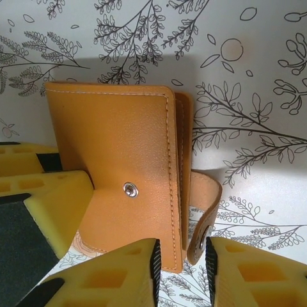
remaining stroke from the jaw tips to the card holder at (114, 141): 41 millimeters
the card holder at (114, 141) left/right of gripper: left
